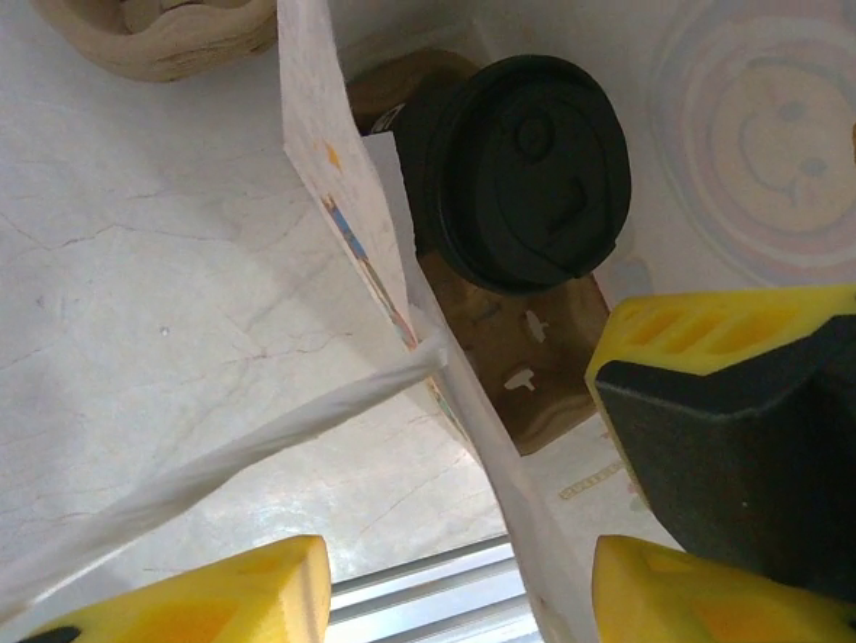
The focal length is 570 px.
- If the brown pulp tray located at column 161, row 35 were slid sideways to the nearer side edge of the photo, which edge would it reach, left or right?
- Left
- Placing a thin print of this photo face up on a lightbox and looking down, which side would the brown pulp tray located at column 161, row 35 appear on: left or right?
- Left
